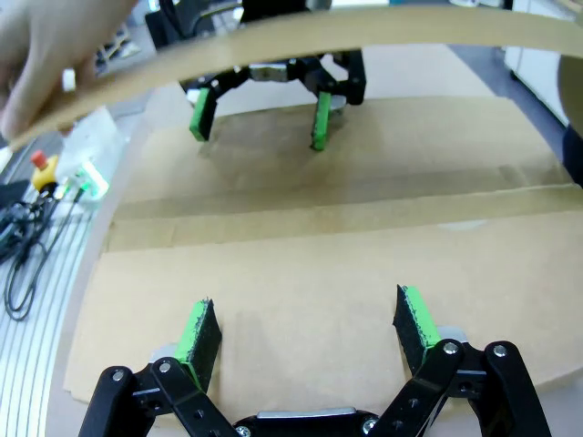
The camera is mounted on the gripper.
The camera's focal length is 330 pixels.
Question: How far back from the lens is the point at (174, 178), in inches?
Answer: ~9.3 in

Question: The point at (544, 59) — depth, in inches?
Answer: ~64.7 in

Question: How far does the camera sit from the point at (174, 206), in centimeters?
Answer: ~21.6 cm

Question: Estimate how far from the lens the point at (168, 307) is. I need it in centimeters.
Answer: ~16.5 cm

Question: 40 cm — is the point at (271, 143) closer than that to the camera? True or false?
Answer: True

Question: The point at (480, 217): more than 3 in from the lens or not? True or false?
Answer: True

